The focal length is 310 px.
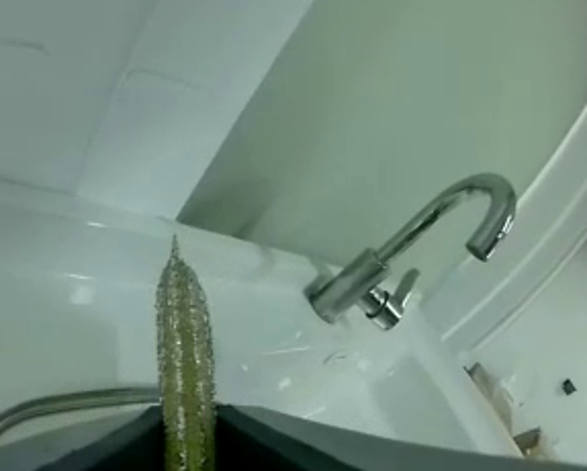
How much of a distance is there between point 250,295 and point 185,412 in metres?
0.256

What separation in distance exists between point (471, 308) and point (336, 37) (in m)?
1.479

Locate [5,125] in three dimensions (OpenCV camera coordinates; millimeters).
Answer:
(-174, -77, 134)

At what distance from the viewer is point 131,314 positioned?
214mm

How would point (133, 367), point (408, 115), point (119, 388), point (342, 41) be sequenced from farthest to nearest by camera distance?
point (408, 115), point (342, 41), point (133, 367), point (119, 388)

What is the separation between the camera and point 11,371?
0.114 m

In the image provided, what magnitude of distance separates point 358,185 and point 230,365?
0.467m

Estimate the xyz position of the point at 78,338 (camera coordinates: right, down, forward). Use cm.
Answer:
(-13.9, 7.0, 16.5)

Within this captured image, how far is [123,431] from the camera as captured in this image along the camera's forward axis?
2.57 inches

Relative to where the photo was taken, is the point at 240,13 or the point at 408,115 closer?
the point at 240,13

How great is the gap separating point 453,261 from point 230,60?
145.2 centimetres

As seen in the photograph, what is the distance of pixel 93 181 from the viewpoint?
0.194 meters

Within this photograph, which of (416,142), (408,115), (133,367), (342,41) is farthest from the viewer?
(416,142)

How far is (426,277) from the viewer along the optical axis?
1337mm

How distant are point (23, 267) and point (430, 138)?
734 millimetres

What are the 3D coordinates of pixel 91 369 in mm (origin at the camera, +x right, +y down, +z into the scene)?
(-123, 87, 155)

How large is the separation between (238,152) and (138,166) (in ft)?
0.749

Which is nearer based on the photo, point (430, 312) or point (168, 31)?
point (168, 31)

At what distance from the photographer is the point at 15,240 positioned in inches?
6.07

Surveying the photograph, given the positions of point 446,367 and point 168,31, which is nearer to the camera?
point 168,31

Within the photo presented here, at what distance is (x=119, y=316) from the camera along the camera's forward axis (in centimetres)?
20.4

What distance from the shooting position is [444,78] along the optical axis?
581 millimetres

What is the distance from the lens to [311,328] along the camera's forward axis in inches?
15.22
